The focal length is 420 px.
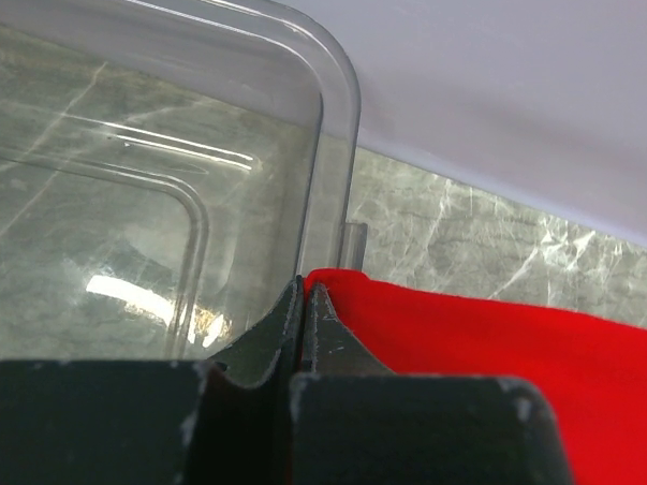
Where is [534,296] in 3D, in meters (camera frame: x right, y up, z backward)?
(0.135, -0.035, -0.266)

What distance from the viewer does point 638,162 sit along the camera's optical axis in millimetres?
216

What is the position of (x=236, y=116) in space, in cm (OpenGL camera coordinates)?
(-5.3, 7.7, -25.8)

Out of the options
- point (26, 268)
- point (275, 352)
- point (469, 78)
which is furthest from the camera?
point (26, 268)

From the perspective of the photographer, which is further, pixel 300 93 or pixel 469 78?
pixel 300 93

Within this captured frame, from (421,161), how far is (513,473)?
256 millimetres

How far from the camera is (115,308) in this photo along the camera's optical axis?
0.23 meters

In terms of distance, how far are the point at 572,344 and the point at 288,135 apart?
209 mm

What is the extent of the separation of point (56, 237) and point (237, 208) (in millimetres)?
99

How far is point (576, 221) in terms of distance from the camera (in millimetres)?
281

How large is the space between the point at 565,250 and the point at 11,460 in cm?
30.7

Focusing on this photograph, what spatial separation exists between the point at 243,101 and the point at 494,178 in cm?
16.7

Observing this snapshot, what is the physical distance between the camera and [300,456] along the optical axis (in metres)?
0.03

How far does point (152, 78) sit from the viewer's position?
10.00 inches

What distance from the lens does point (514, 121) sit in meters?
0.21

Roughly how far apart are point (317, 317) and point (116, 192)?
0.595ft

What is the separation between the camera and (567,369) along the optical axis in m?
0.24

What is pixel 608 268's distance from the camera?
0.913 feet

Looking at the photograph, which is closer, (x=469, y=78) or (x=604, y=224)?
(x=469, y=78)

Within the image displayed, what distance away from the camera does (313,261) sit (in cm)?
24.9

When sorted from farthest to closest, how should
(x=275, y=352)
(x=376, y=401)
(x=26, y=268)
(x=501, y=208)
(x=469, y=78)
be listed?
(x=501, y=208), (x=26, y=268), (x=469, y=78), (x=275, y=352), (x=376, y=401)

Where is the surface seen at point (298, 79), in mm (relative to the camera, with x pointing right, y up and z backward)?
(-15, 96, -246)

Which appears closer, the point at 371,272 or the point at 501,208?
the point at 371,272
